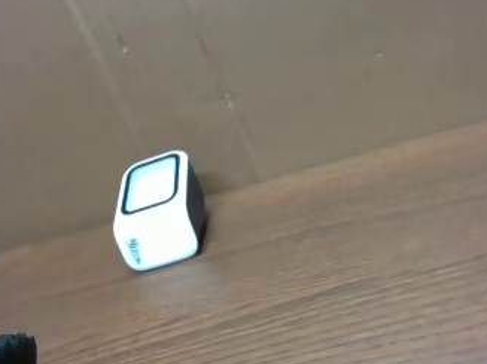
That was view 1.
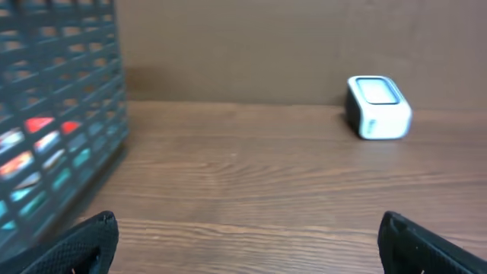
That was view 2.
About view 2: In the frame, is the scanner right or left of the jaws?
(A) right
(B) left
A
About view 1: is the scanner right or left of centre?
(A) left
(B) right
A
